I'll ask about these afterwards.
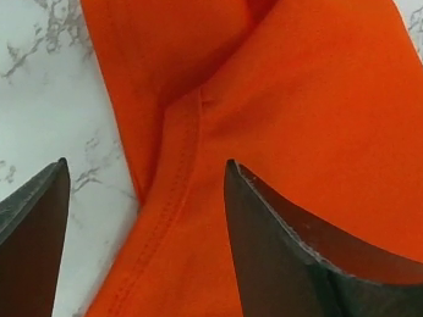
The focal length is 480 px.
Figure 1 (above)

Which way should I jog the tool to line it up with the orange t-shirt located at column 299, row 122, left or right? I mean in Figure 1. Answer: To grasp the orange t-shirt located at column 299, row 122, the jaws have to slide right.
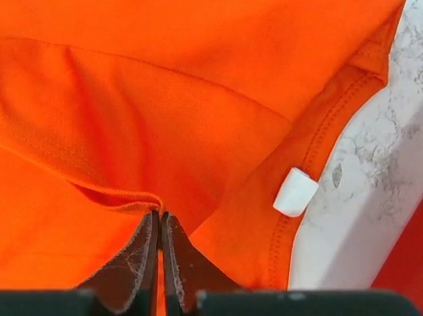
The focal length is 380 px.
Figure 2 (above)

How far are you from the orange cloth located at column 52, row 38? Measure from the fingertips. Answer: The orange cloth located at column 52, row 38 lies roughly 5.1 inches from the fingertips.
